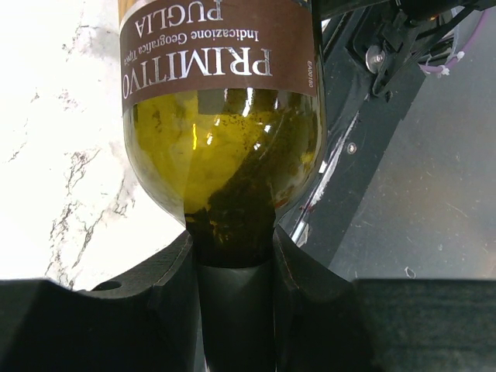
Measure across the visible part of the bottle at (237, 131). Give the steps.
Actual size ≈ 6.6 cm
Edge pixels: (124, 135), (324, 129)
Apparent size = √((324 - 124)² + (135 - 129)²) = 200 px
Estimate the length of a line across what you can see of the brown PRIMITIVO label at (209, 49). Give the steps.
Actual size ≈ 6.0 cm
Edge pixels: (120, 57), (313, 41)
Apparent size = √((313 - 120)² + (57 - 41)²) = 194 px
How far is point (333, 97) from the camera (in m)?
0.314
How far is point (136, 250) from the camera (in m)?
0.247
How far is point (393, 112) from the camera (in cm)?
35.0
